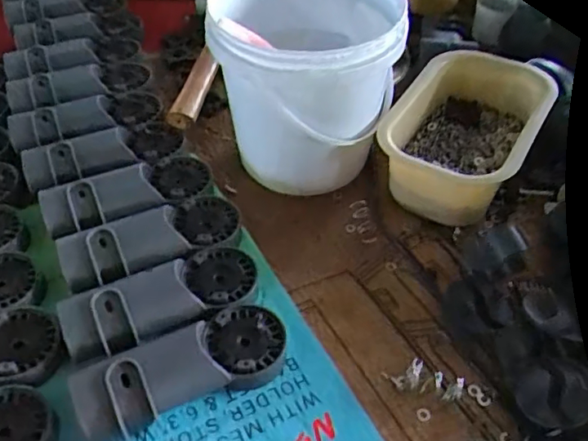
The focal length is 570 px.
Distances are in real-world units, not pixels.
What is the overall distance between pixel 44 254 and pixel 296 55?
0.290m

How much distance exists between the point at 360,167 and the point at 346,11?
0.536 feet

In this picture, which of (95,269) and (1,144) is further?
(1,144)

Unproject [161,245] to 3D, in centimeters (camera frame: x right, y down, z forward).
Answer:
(-11.9, 2.2, 50.7)

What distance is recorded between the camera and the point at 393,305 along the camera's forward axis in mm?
503

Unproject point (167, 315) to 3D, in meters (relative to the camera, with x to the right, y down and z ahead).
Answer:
(-0.103, 0.078, 0.461)

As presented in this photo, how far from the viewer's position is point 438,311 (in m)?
0.495

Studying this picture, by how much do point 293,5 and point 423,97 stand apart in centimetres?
16.6

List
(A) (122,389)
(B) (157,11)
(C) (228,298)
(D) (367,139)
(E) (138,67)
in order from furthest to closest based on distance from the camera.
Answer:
(B) (157,11), (E) (138,67), (D) (367,139), (C) (228,298), (A) (122,389)

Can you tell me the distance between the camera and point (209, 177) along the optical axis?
1.912ft

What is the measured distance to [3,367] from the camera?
16.97 inches

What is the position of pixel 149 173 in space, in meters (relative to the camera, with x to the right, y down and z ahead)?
(-0.147, -0.048, 0.574)

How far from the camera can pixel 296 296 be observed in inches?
19.77

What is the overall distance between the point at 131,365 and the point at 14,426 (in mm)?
93

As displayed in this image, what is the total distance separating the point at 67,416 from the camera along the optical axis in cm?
42.4

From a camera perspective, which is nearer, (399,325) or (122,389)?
(122,389)

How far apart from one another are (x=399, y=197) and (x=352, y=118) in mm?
95

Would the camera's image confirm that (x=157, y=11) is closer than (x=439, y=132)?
No

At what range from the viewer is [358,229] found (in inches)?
22.16

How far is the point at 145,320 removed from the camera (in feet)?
1.490

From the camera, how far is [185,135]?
0.636m

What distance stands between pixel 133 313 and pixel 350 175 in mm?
264

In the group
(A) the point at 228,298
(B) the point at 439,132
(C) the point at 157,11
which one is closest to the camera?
(A) the point at 228,298
